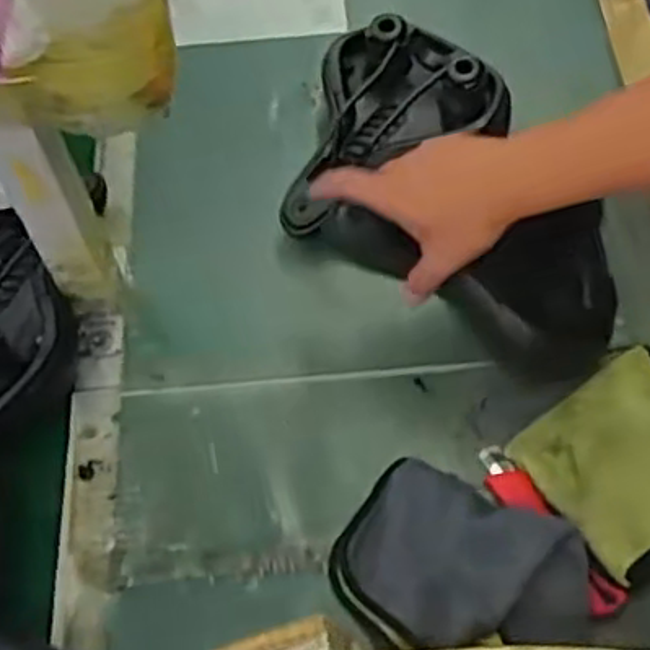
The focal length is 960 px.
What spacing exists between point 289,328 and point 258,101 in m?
0.25

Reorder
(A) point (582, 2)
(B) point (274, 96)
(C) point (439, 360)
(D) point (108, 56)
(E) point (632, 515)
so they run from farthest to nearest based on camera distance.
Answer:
(A) point (582, 2), (B) point (274, 96), (C) point (439, 360), (E) point (632, 515), (D) point (108, 56)

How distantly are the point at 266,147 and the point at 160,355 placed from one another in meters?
0.23

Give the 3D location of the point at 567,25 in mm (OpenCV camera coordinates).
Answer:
(279, -344, 1062)

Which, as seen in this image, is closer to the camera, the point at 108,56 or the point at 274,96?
the point at 108,56

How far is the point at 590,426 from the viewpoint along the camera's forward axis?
2.482 ft

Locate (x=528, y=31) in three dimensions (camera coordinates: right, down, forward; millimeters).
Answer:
(233, -336, 1063)

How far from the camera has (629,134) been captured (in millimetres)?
547

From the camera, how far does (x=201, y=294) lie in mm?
855

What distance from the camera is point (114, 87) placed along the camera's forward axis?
608 millimetres

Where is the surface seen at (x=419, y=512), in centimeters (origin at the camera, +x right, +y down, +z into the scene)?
(7.2, 14.1, 73.3)

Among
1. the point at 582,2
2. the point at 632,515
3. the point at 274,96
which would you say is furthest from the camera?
the point at 582,2

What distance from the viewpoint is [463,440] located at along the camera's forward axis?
2.566 ft

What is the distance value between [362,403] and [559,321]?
179mm

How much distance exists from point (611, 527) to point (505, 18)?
23.73 inches

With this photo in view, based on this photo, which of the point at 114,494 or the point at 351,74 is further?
the point at 351,74

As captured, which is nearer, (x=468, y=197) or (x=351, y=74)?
(x=468, y=197)

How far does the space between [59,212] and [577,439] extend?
17.01 inches

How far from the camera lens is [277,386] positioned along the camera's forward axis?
810 millimetres

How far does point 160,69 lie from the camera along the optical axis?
0.63m

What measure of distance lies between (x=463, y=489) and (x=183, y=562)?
8.66 inches

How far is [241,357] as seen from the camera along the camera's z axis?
846 millimetres

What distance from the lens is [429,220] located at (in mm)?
659
